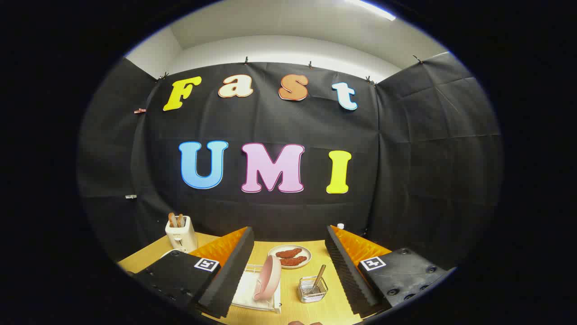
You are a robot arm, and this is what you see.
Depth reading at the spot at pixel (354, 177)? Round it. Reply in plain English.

The spot at pixel (354, 177) sits about 36 in away.

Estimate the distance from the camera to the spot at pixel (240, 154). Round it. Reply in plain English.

I'd estimate 31 in.

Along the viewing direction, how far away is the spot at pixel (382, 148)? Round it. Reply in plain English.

I'd say 36 in.

